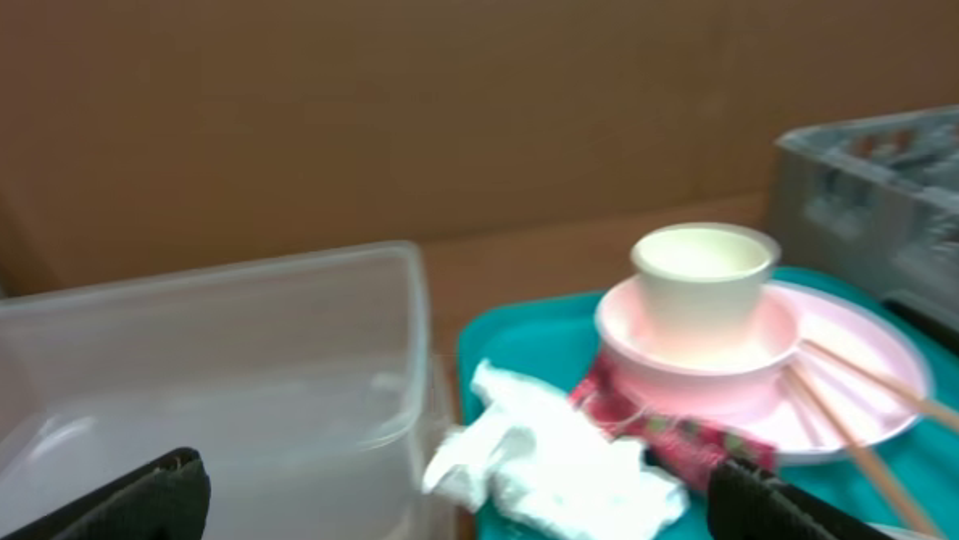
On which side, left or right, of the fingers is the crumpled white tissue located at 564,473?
right

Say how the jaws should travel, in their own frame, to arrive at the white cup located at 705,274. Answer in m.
0.144 metres to the right, 0.055 metres down and 0.211 metres forward

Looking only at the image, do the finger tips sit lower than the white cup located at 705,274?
yes

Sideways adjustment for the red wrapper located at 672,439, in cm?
10.7 centimetres to the right

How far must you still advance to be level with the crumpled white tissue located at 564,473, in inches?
5.0 inches

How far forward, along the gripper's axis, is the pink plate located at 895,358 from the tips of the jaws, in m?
0.203 metres

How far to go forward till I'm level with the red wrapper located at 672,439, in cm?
13.3 centimetres

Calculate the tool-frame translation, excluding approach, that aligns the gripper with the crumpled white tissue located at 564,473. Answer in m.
0.053 metres to the right and 0.127 metres down

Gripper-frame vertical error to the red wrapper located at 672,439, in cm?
11.0 centimetres down

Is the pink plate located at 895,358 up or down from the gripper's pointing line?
down

